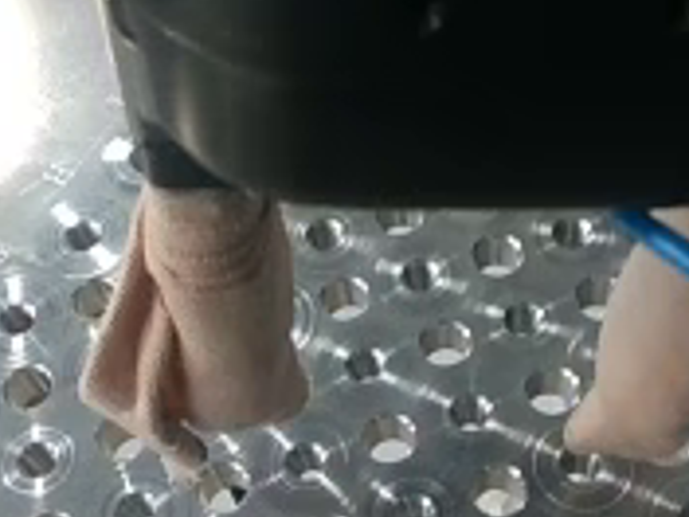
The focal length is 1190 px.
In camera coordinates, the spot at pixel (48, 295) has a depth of 21.7 cm.
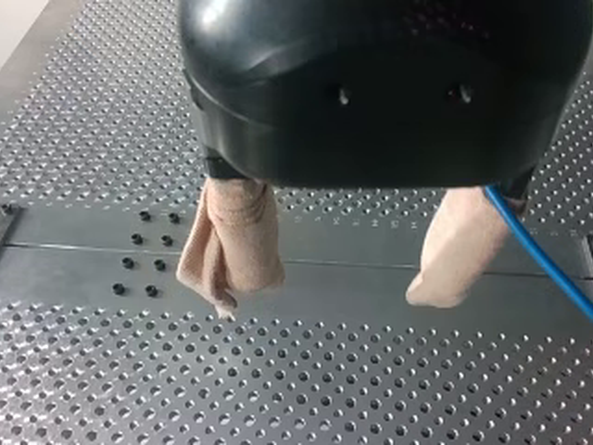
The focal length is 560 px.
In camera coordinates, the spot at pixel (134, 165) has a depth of 63.7 cm.
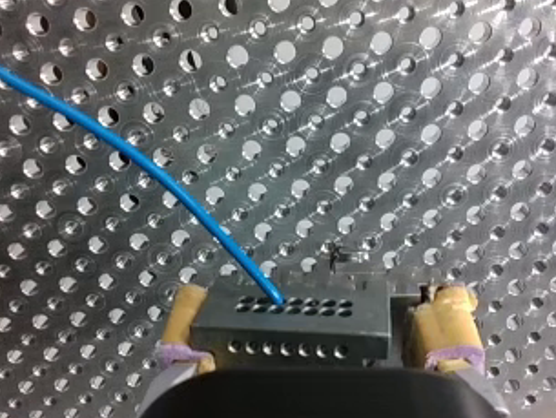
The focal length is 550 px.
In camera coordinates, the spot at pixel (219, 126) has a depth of 24.5 cm.
